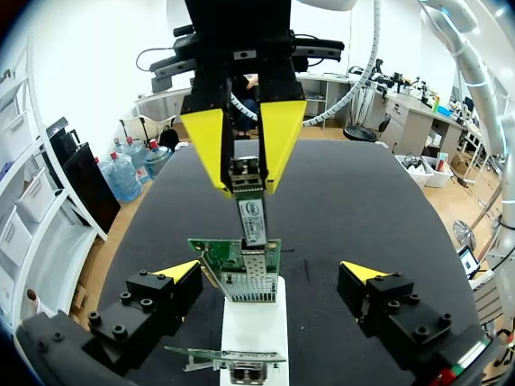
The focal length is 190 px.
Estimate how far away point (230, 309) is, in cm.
20.6
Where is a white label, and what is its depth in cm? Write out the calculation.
Pixel: (251, 209)
Edge pixels: (242, 223), (264, 221)
Apparent span = √((264 − 242)² + (223 − 221)²) = 22 px
Actual span ≈ 1.3 cm
Distance = focal length × actual span ÷ apparent span = 190 × 1.3 ÷ 22 = 11.2 cm
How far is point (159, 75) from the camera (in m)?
0.114
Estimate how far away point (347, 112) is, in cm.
231.9
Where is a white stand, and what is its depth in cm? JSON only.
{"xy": [253, 326], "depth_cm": 19.1}
